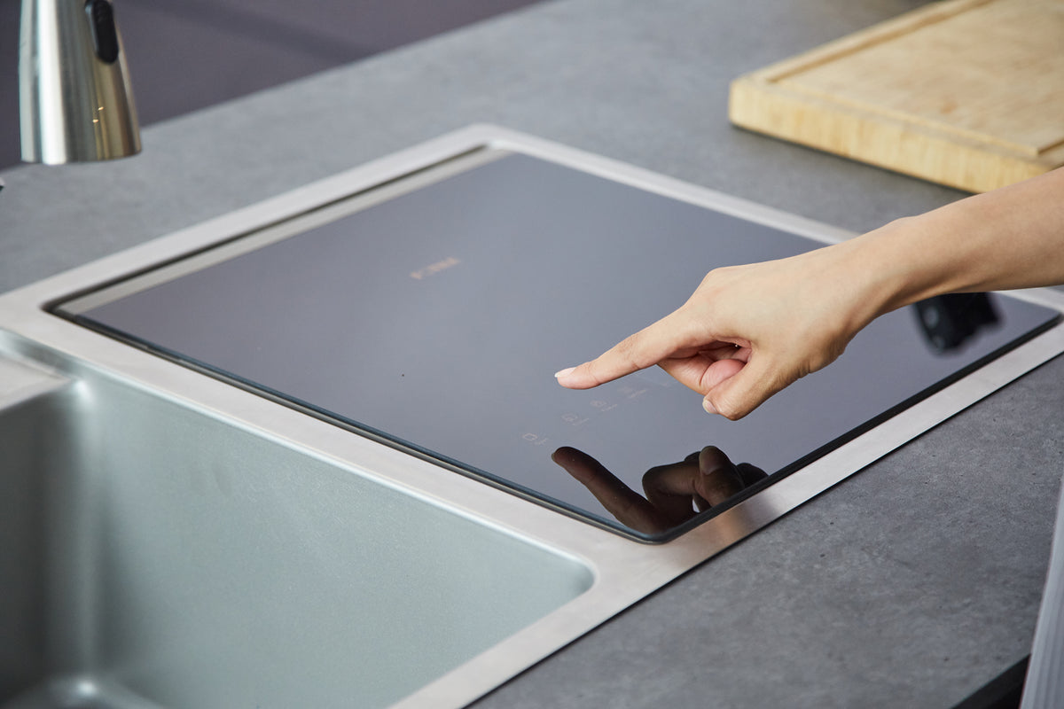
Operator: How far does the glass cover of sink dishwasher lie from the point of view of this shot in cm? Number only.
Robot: 107.9
